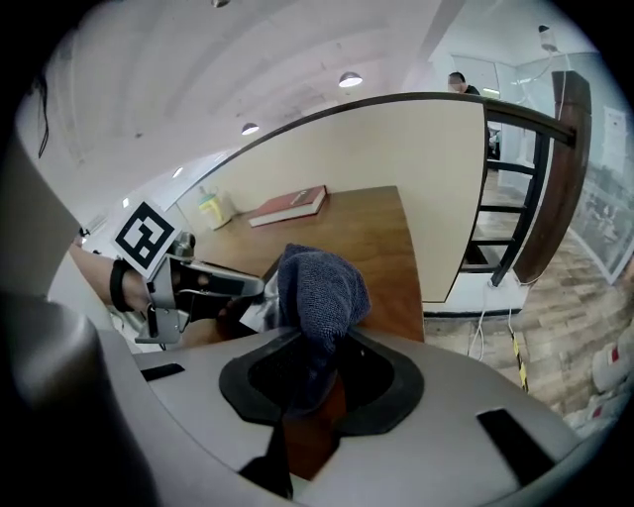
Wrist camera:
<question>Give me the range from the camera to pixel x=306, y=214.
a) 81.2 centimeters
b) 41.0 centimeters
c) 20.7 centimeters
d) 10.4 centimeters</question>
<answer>b)</answer>
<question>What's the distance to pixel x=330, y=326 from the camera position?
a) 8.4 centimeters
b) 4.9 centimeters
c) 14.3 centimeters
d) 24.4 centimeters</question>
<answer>a)</answer>
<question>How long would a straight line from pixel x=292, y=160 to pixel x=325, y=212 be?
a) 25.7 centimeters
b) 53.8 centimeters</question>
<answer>a)</answer>
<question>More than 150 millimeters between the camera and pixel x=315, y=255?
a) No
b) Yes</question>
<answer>a)</answer>
